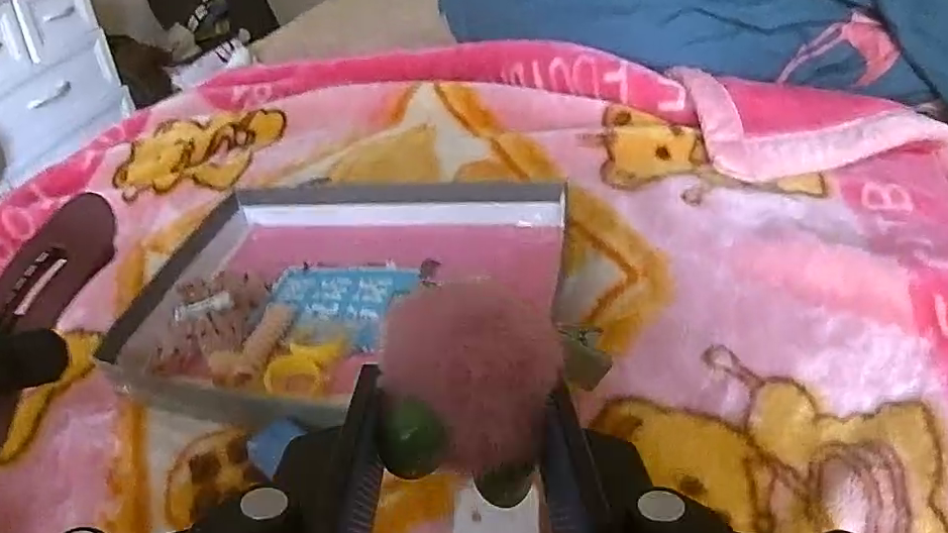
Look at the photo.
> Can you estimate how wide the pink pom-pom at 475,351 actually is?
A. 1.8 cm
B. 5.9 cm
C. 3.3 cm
C
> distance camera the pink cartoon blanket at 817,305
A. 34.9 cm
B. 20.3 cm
A
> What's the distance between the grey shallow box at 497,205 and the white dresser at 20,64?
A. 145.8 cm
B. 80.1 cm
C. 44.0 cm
A
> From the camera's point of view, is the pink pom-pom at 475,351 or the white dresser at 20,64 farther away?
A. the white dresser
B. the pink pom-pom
A
